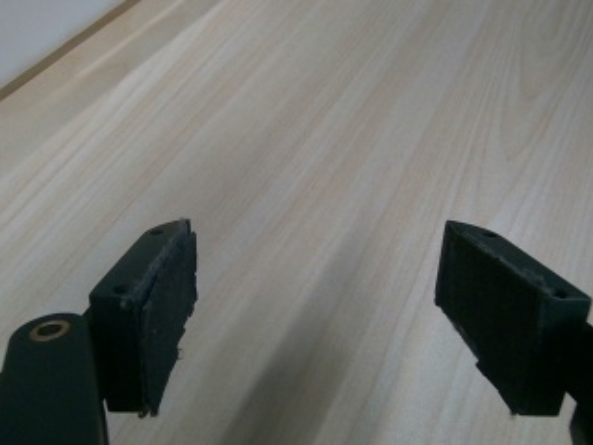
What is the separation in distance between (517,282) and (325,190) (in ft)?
0.319

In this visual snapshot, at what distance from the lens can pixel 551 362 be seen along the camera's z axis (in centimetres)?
7.1

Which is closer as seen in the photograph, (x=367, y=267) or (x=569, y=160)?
(x=367, y=267)

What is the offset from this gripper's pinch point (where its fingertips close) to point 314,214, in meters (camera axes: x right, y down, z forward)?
(0.001, -0.011, 0.045)

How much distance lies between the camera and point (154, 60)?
0.181 m

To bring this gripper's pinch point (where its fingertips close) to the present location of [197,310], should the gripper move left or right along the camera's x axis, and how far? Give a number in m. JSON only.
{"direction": "left", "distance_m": 0.039}

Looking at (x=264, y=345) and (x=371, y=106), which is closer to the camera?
(x=264, y=345)

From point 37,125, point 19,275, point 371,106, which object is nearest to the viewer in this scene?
point 19,275

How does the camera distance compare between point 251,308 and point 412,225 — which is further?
point 412,225

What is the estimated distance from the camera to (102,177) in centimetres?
15.3

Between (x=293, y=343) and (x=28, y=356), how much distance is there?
90 mm

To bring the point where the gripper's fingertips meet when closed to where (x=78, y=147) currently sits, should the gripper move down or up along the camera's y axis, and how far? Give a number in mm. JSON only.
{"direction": "up", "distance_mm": 37}

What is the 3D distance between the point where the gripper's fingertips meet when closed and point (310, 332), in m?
0.039

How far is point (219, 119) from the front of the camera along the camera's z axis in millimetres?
172

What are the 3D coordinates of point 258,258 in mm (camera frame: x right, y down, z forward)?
(-14, 13, 147)

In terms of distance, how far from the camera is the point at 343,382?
0.133 meters

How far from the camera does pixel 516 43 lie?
0.727 ft

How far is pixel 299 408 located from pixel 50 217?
110 millimetres

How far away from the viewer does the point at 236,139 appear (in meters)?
0.168

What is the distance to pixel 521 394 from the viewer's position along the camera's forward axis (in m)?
0.074

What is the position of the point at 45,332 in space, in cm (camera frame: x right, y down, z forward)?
(-4.2, 1.8, 6.5)

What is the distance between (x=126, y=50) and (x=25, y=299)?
11.8 centimetres

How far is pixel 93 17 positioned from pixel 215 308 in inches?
5.55

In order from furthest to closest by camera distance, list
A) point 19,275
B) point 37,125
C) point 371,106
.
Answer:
point 371,106 > point 37,125 > point 19,275

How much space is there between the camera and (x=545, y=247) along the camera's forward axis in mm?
167

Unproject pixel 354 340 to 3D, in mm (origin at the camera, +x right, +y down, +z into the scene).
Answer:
(20, 41, 139)

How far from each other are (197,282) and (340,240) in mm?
55
